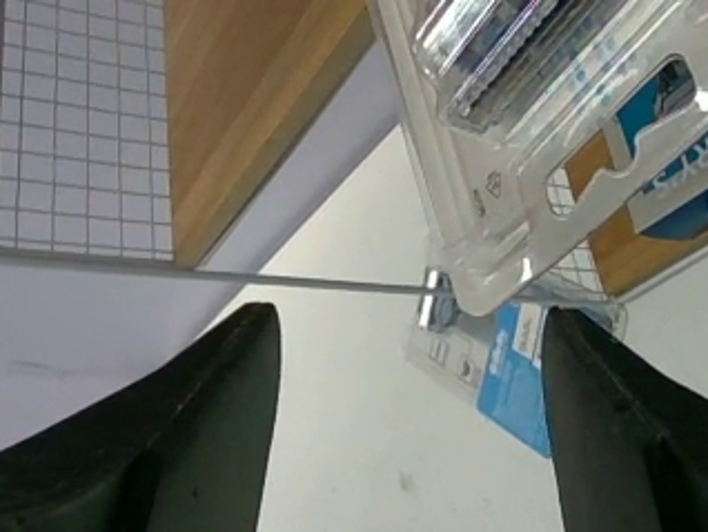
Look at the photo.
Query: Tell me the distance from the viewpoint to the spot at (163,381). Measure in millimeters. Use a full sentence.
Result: The estimated depth of the spot at (163,381) from the camera is 106 mm.
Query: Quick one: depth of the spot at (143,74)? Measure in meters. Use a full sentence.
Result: From the viewpoint of this photo, the spot at (143,74) is 0.387 m away.
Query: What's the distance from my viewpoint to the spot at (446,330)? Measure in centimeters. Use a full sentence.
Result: From where the picture was taken, the spot at (446,330) is about 60.8 cm away.
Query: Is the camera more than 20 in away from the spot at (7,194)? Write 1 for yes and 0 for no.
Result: 0
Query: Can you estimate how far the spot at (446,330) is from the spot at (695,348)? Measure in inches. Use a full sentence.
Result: distance from the spot at (695,348) to the spot at (446,330) is roughly 8.2 in
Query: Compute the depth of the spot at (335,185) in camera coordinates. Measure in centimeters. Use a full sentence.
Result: The spot at (335,185) lies at roughly 76.3 cm from the camera.
